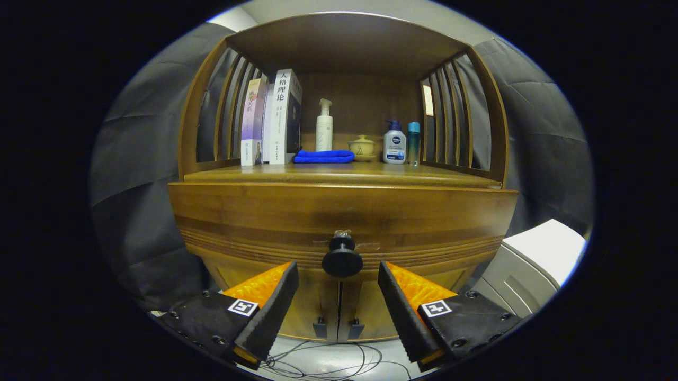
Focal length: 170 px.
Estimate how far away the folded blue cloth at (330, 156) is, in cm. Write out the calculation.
Real span: about 13.6 cm
Opposite edges: (294, 156), (354, 156)
Span in the image = 354 - 294 = 60 px
Depth = focal length * real span / span in the image = 170 * 13.6 / 60 = 38.5 cm
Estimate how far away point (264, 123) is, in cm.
34.5
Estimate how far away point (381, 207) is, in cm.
17.5
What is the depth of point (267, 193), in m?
0.17
